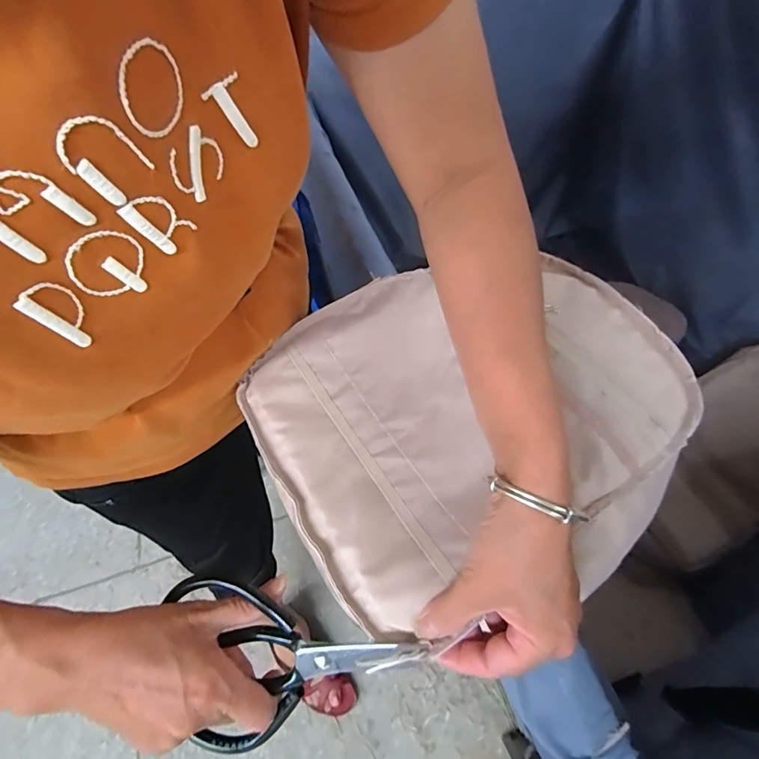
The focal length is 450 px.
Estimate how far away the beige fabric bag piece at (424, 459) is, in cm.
37.8
